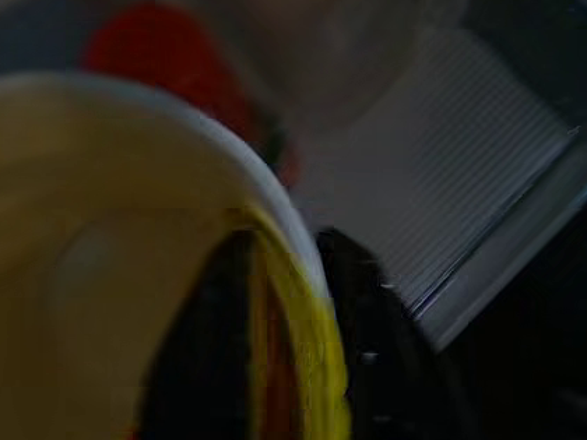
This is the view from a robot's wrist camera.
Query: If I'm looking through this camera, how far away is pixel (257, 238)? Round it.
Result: 4 in.
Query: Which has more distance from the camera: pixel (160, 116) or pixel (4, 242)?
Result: Pixel (4, 242).
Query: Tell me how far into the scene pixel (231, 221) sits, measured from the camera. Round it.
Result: 4 in.
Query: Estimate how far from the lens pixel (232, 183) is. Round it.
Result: 4 in.
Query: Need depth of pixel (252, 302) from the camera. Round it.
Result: 3 in.
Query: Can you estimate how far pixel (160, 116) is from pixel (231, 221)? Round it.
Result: 1 in.
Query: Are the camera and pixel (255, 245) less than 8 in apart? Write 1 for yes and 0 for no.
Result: 1
